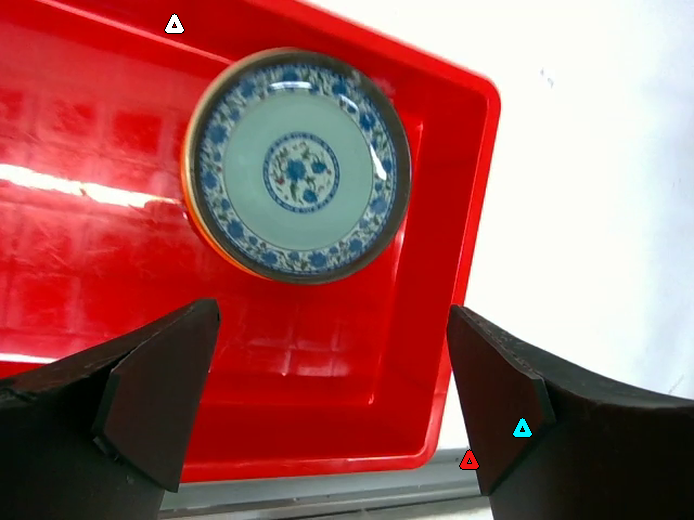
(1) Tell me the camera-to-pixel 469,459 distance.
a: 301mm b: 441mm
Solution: b: 441mm
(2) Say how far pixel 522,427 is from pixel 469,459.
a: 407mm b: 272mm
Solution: a: 407mm
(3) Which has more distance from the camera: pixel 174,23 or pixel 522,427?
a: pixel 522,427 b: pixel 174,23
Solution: b: pixel 174,23
